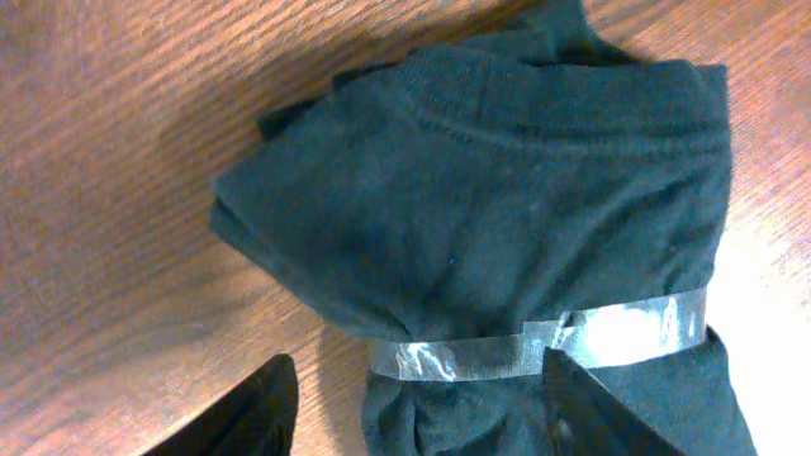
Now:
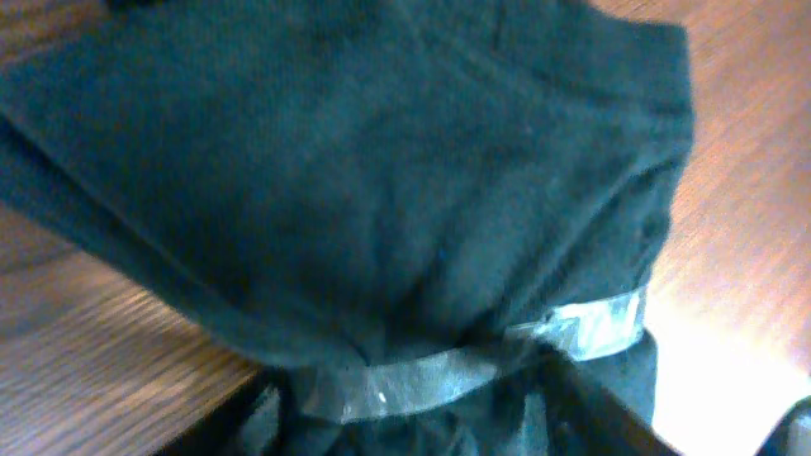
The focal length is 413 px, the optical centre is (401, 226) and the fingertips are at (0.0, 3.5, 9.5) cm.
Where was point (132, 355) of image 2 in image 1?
[297, 325]
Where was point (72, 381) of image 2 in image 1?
[267, 338]
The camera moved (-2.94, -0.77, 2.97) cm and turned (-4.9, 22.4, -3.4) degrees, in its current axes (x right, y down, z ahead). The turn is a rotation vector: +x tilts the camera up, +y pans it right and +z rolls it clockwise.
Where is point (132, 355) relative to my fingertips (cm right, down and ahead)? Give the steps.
Match in image 1: (297, 325)
Lens distortion: small
Corrected for the turn = (297, 325) rotated by (4.9, -22.4, 3.4) degrees = (93, 291)
Parallax in y = 291 - 355 = -64 px
Pixels from centre = 291 - 226 = 65 px
Depth = (focal length * move down - pixels from centre * move ahead) / parallax = (413 * (-0.77) - 65 * 2.97) / (-64) = (-318.01 - 193.05) / (-64) = -511.06 / (-64) = 8.0 cm
Right of the camera = (x - centre x) * depth / focal length = (132 - 401) * 8.0 / 413 = -5.2 cm
Down from the camera = (y - centre y) * depth / focal length = (355 - 226) * 8.0 / 413 = 2.5 cm
From the fingertips = (right, down, depth) - fingertips = (-5.2, 2.5, 8.0) - (0.0, 3.5, 9.5) = (-5.2, -1.0, -1.5) cm
Between the fingers? no
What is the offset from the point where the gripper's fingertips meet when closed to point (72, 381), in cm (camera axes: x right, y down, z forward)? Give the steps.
Match in image 1: (267, 338)
Lens distortion: small
Corrected for the turn = (267, 338) rotated by (4.9, -22.4, 3.4) degrees = (48, 308)
Parallax in y = 308 - 381 = -73 px
Pixels from centre = 308 - 226 = 82 px
Depth = (focal length * move down - pixels from centre * move ahead) / parallax = (413 * (-0.77) - 82 * 2.97) / (-73) = (-318.01 - 243.54) / (-73) = -561.55 / (-73) = 7.7 cm
Right of the camera = (x - centre x) * depth / focal length = (72 - 401) * 7.7 / 413 = -6.1 cm
Down from the camera = (y - centre y) * depth / focal length = (381 - 226) * 7.7 / 413 = 2.9 cm
From the fingertips = (right, down, depth) - fingertips = (-6.1, 2.9, 7.7) - (0.0, 3.5, 9.5) = (-6.1, -0.6, -1.8) cm
Between the fingers? no
